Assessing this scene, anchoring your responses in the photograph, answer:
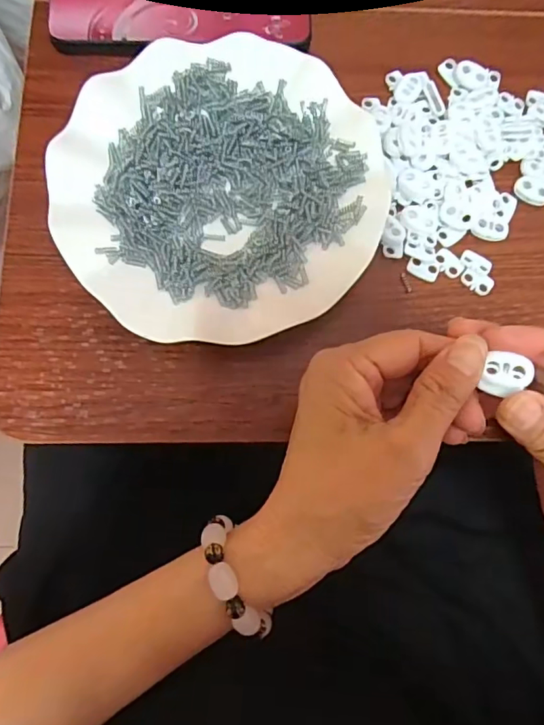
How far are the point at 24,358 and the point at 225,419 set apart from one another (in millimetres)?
117

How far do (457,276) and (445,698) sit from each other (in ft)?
0.945

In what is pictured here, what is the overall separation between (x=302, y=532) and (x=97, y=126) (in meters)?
0.254

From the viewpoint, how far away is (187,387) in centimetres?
28.7

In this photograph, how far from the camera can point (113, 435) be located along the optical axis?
277 millimetres

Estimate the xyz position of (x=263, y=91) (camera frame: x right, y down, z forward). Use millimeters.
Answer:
(-5, -165, 314)

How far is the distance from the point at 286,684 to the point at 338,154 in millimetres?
357

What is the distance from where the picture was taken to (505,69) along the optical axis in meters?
0.344

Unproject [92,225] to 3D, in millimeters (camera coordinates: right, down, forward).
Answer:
(-100, -76, 286)

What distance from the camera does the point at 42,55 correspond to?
0.330m

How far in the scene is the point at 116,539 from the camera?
0.403 m

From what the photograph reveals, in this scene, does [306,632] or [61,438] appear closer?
[61,438]

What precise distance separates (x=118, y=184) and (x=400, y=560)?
0.330 meters

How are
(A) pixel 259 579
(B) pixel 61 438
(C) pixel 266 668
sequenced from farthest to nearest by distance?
(C) pixel 266 668 → (B) pixel 61 438 → (A) pixel 259 579

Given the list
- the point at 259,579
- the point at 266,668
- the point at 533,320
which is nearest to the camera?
the point at 259,579

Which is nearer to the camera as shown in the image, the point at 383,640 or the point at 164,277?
the point at 164,277

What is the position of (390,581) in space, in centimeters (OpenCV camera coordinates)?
(9.0, 16.7, 39.3)

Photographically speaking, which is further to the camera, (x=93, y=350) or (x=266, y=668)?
(x=266, y=668)

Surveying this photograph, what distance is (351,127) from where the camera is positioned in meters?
0.304

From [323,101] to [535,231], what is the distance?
151mm

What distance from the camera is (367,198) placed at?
11.51 inches

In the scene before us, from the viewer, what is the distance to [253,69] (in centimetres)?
31.3

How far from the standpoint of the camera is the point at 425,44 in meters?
0.346
